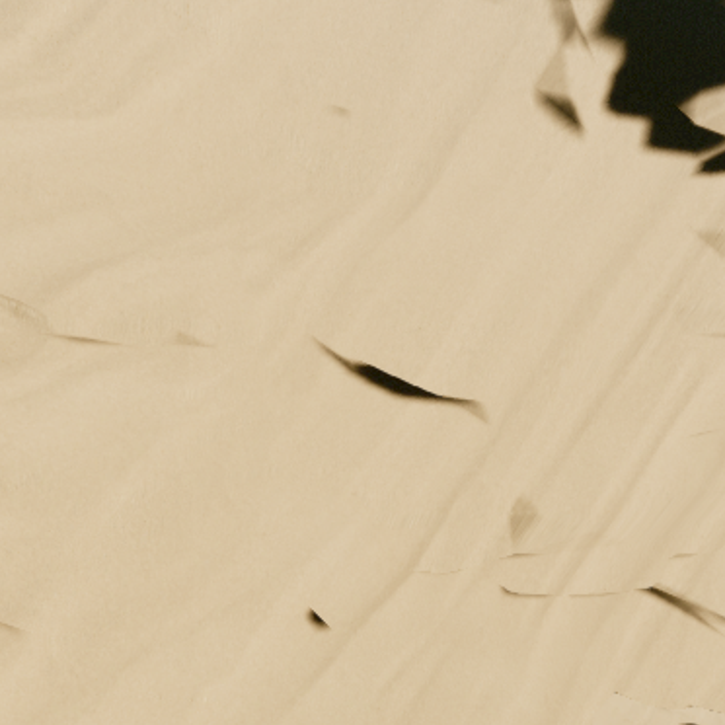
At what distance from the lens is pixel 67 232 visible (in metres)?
6.05

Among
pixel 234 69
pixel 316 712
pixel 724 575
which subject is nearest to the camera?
pixel 316 712

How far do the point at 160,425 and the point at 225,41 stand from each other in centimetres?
416

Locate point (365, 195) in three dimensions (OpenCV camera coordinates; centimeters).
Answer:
(6, -200, 764)

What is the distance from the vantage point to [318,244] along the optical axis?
7.36 metres

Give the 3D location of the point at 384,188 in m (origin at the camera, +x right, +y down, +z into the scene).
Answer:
(0.30, -2.10, 7.64)

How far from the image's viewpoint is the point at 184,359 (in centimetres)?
656

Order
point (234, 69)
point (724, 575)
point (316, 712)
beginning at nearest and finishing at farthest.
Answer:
1. point (316, 712)
2. point (234, 69)
3. point (724, 575)

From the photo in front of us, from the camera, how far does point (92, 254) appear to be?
6045 millimetres

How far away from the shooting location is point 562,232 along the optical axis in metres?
7.22

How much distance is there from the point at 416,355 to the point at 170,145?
11.3 ft

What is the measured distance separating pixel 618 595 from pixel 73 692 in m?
6.79

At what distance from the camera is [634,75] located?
712 cm

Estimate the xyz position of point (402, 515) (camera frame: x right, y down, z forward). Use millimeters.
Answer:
(495, 1824, 7316)

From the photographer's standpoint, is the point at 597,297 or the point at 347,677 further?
the point at 597,297

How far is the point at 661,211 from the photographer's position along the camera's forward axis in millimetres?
7287

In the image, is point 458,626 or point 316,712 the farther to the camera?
point 458,626

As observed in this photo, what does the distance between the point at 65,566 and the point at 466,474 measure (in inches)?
166

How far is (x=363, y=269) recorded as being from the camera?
731 cm

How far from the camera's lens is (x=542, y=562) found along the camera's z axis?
7.61 metres

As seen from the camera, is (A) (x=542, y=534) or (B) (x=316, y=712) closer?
(B) (x=316, y=712)

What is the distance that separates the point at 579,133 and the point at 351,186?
277cm

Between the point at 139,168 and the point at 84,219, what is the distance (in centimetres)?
85
